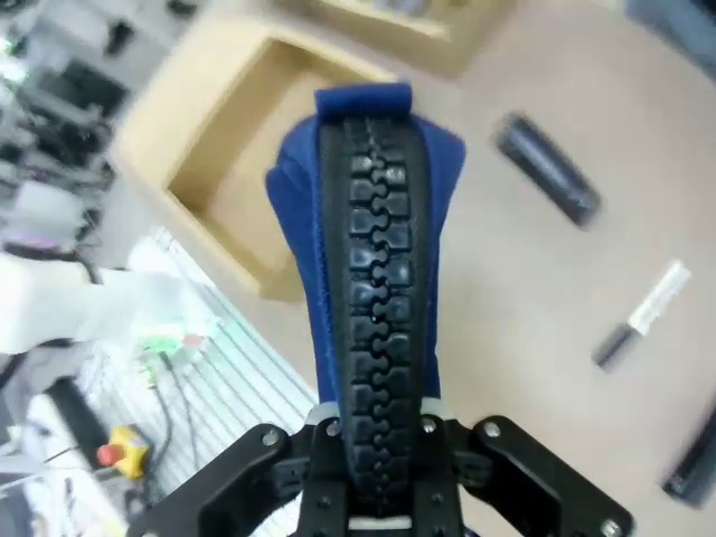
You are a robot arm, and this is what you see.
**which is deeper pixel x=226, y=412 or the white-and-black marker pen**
pixel x=226, y=412

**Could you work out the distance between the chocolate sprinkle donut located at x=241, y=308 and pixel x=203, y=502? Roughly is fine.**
not in this picture

